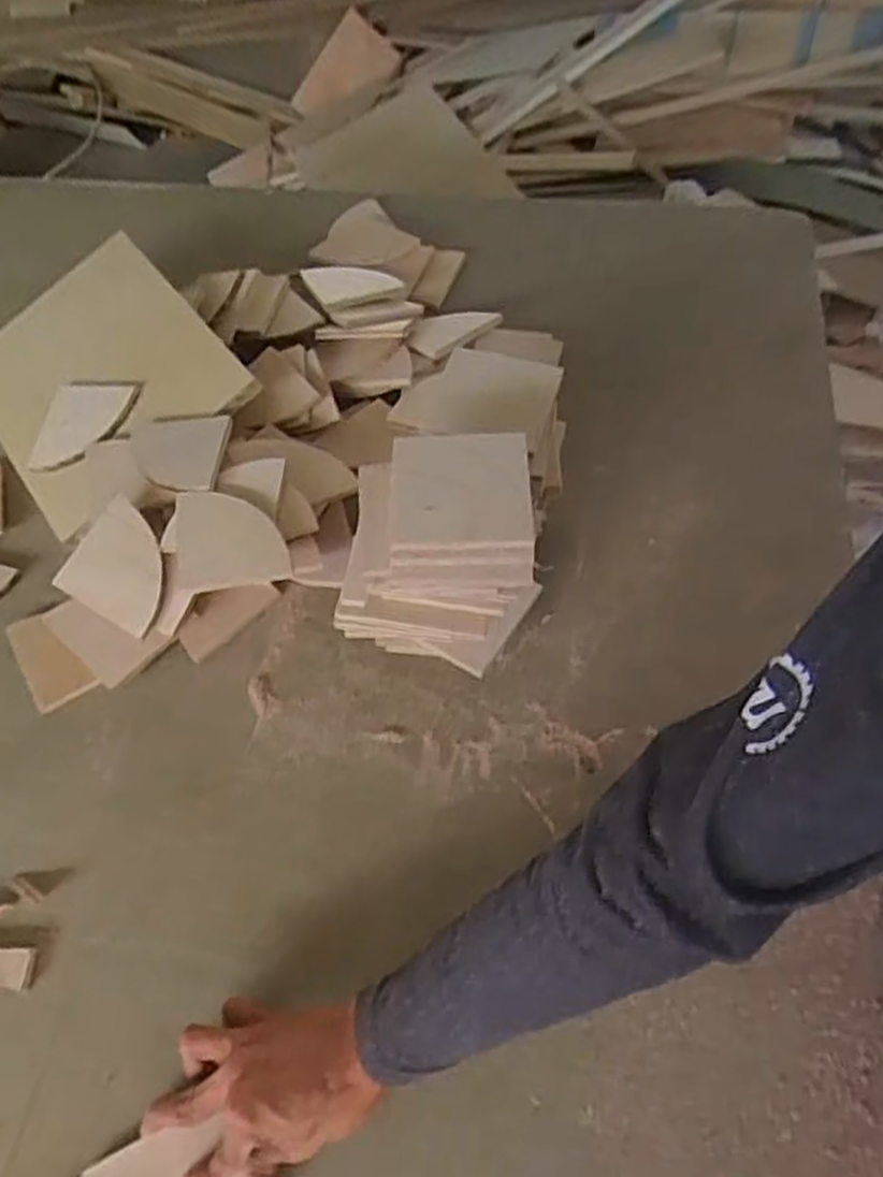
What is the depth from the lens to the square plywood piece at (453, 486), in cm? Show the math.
Edge pixels: (391, 493), (531, 493)
True size parallel to the image plane ≈ 10.2 cm
Apparent size = 531 - 391 = 140 px
Focal length ≈ 810 px
Depth = focal length * true size / apparent size = 810 * 10.2 / 140 = 59.0 cm
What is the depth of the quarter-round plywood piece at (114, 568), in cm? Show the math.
Edge pixels: (139, 511), (77, 602)
True size parallel to the image plane ≈ 9.9 cm
Apparent size = sqrt((139 - 77)^2 + (602 - 511)^2) = 110 px
Depth = focal length * true size / apparent size = 810 * 9.9 / 110 = 72.9 cm
